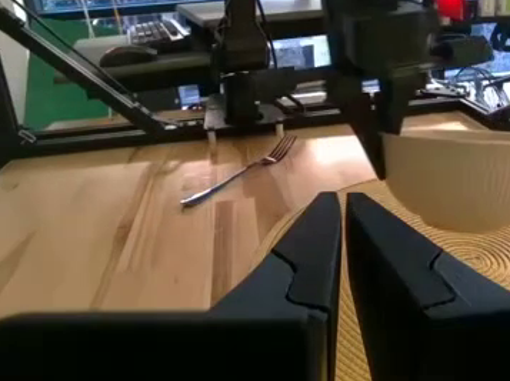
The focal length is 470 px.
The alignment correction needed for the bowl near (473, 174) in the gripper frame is 10.2 centimeters to the right and 7.9 centimeters down.
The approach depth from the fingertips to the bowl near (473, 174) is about 18.1 centimeters.
